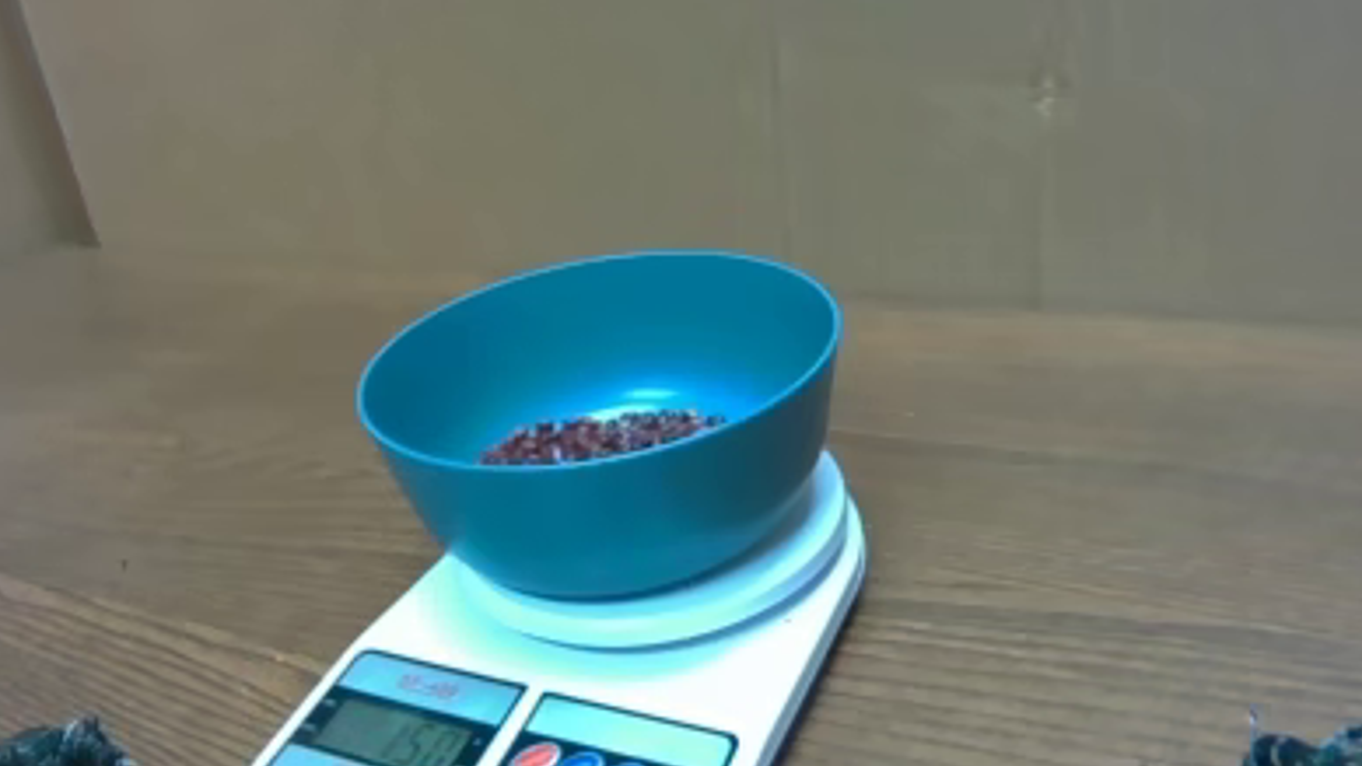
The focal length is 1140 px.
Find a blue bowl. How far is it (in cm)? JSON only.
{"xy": [614, 334], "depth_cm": 47.2}
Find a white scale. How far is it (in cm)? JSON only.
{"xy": [530, 743], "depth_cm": 34.2}
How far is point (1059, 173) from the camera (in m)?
0.59
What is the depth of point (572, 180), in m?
0.73
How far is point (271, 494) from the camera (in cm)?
54.5
